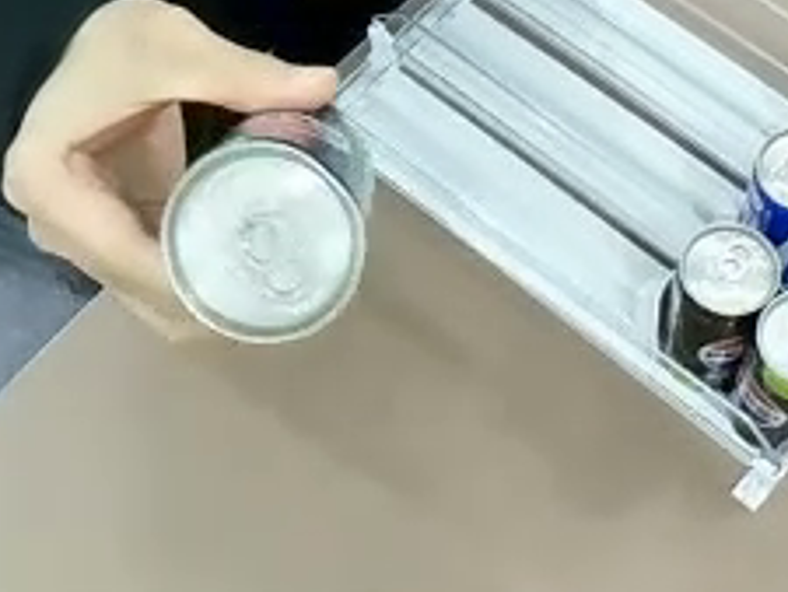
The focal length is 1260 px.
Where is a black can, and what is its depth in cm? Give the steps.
Pixel: (723, 281)
Endpoints: (674, 281), (753, 318)
Apparent span = √((753 − 674)² + (318 − 281)²) = 87 px
Real span ≈ 4.4 cm
Depth = focal length × real span ÷ apparent span = 1260 × 4.4 ÷ 87 = 63.7 cm
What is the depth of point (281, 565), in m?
0.706
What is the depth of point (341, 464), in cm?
72.7
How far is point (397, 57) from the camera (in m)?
0.826
